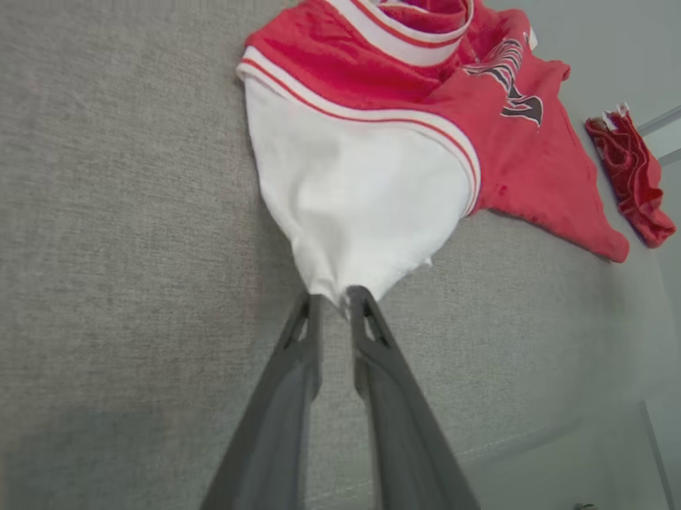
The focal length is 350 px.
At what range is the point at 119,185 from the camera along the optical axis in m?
0.115

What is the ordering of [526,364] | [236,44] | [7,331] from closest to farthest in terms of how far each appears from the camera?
1. [7,331]
2. [236,44]
3. [526,364]

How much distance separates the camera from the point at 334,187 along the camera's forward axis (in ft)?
0.420

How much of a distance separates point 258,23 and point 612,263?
388 mm

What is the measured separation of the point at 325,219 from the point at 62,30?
4.50 inches

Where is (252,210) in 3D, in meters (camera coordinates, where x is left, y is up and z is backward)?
(0.035, 0.018, -0.141)

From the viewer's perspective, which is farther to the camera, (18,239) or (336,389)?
(336,389)

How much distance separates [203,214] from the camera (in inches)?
5.08

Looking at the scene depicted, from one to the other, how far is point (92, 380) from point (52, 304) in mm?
25

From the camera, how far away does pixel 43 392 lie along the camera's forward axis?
3.71 inches

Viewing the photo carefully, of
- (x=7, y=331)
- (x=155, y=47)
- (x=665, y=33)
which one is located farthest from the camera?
(x=665, y=33)

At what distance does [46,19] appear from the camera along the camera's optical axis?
11.5 cm

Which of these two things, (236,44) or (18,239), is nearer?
(18,239)

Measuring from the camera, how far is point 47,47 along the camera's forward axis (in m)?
0.112

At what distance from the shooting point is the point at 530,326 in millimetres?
239

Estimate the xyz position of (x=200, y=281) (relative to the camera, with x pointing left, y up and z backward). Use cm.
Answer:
(4.9, -1.0, -12.4)

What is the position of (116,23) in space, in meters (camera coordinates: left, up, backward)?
(0.085, 0.088, -0.128)

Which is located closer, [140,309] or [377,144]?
[140,309]

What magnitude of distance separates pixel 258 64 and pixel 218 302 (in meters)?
0.103

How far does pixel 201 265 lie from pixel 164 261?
0.012 meters

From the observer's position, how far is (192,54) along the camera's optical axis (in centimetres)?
14.2

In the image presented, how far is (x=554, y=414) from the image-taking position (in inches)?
9.35

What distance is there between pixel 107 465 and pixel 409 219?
122 millimetres
